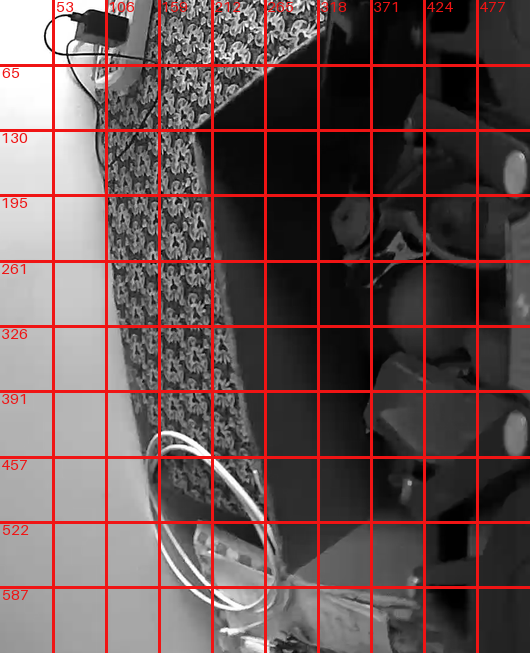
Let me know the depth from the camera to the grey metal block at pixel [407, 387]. 25.4cm.
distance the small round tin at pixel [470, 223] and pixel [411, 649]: 39.1cm.
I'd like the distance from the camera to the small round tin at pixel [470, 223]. 23.5cm.
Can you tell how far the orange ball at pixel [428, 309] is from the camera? 24.0cm.
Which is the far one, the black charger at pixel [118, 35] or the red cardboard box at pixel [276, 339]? The black charger.
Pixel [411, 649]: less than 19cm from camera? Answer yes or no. No.
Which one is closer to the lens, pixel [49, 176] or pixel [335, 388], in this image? Pixel [335, 388].
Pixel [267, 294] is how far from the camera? 27.1cm.
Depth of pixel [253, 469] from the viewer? 43.7cm.
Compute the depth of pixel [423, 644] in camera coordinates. 32.3cm.
